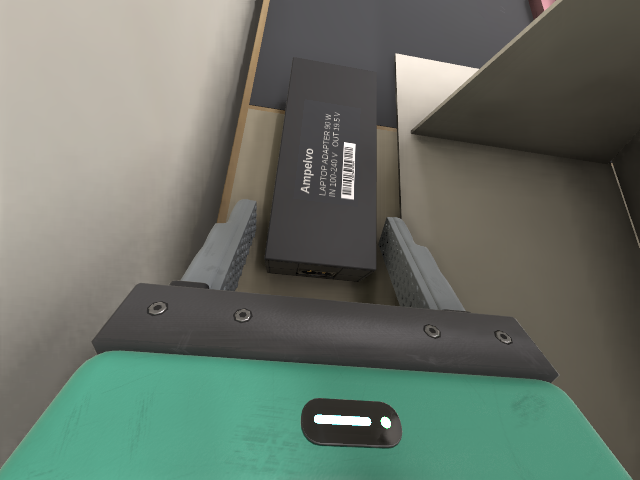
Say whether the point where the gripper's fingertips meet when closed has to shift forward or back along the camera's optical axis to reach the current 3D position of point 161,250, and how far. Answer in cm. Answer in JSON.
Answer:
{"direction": "back", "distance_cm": 3.3}

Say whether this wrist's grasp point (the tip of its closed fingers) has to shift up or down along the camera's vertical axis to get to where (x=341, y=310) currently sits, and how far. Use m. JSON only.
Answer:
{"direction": "down", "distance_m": 0.029}

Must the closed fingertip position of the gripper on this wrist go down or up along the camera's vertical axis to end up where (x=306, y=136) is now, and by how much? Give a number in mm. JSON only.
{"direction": "up", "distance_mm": 52}

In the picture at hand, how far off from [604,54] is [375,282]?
0.581ft

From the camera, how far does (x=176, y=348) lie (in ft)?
0.199

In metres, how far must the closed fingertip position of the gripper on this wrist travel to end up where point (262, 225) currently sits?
0.040

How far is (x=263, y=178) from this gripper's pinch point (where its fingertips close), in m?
0.057

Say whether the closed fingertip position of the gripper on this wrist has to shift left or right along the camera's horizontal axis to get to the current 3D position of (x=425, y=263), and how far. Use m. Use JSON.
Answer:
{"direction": "right", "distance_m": 0.047}

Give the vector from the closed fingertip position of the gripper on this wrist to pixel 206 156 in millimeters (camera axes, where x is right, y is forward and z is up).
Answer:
(-74, 16, 44)

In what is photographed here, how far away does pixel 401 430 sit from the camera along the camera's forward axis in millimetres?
52

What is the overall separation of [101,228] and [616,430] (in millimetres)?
283

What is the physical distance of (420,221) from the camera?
193 millimetres

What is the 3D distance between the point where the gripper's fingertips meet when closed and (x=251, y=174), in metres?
0.064

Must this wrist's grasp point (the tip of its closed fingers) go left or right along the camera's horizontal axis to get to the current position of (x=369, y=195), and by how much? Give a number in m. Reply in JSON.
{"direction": "right", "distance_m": 0.028}

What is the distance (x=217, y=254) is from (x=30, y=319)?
5.3cm

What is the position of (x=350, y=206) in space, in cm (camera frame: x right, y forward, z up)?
(1.7, 15.4, 1.9)

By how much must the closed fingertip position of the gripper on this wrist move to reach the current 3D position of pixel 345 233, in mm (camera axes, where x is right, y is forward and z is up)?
(13, -17, -6)

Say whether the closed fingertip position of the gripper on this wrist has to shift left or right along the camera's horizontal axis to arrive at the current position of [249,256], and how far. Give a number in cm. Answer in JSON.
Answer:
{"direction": "left", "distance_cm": 4.4}

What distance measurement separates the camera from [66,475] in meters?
0.041

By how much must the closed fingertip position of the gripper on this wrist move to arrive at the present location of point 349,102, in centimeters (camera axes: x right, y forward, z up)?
(1.9, 1.3, 7.8)
